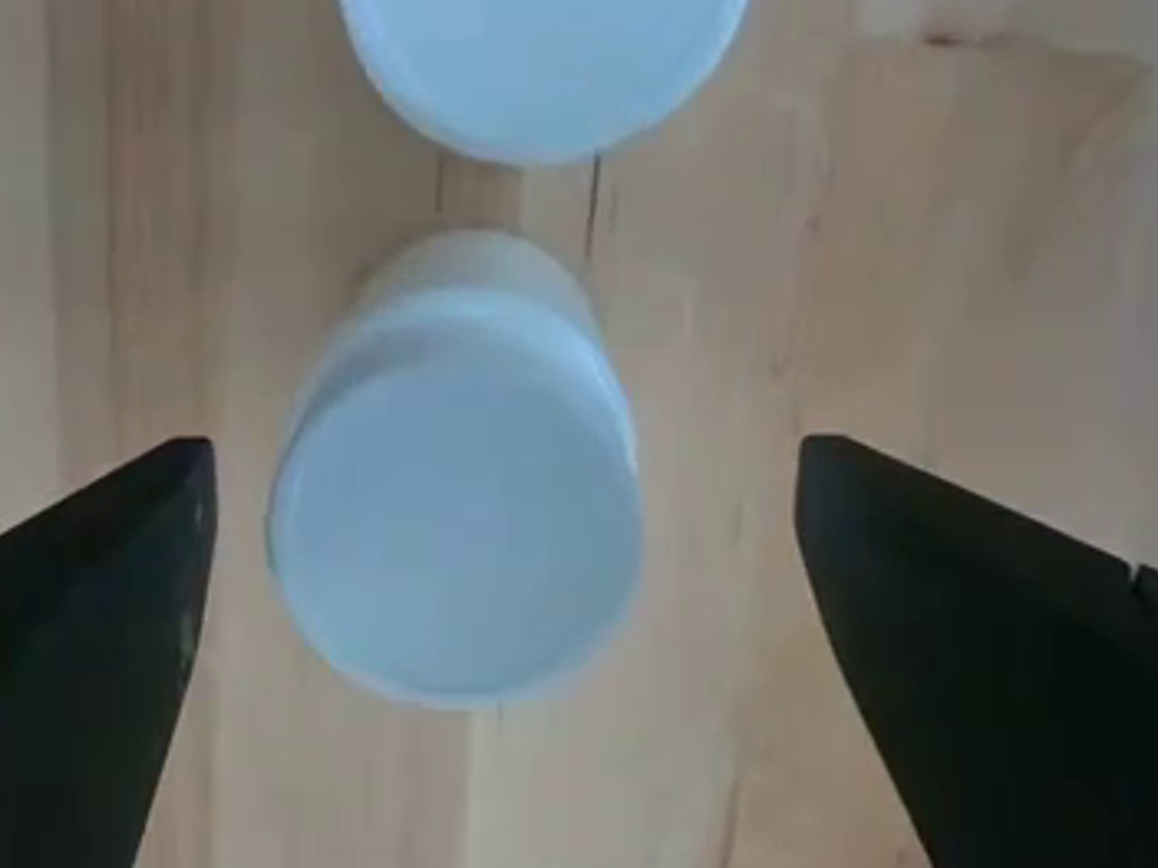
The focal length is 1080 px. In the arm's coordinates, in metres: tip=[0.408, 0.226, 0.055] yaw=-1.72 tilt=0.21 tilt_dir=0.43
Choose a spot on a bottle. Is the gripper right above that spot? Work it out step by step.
Bottle: at (456, 506)
Where the gripper would land: (533, 495)
Error right in the picture: about -0.006 m
Error up in the picture: about 0.002 m
Picture right, in the arm's axes = (cos(yaw), sin(yaw)) = (cos(-1.72), sin(-1.72)) = (-0.149, -0.989)
Picture up, in the arm's axes = (-sin(yaw), cos(yaw)) = (0.989, -0.149)
Move = error right * picture right + error up * picture up = -0.006 * (-0.149, -0.989) + 0.002 * (0.989, -0.149) = (0.003, 0.006) m
Goal = tip + move = (0.408, 0.226) + (0.003, 0.006) = (0.411, 0.232) m
Length of the move = sqrt(0.003^2 + 0.006^2) = 0.007 m
Lined up (within 0.02 m)? 0.007 < 0.02, so yes
